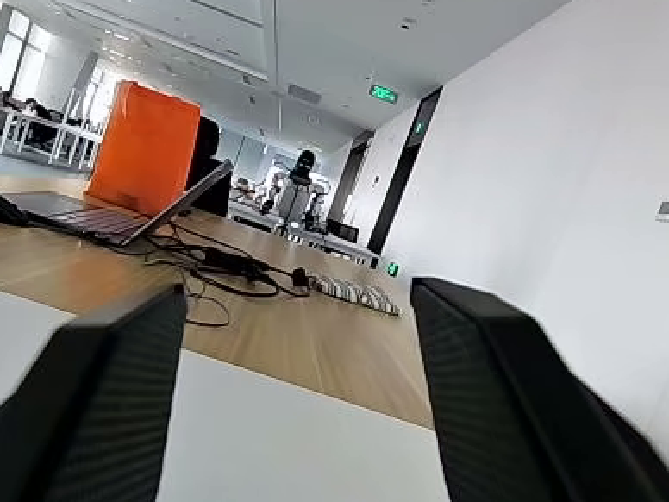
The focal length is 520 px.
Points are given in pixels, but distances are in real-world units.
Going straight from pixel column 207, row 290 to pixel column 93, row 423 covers 672mm.
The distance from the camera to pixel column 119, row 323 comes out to 74mm.
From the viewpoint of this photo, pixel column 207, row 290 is 719mm away.
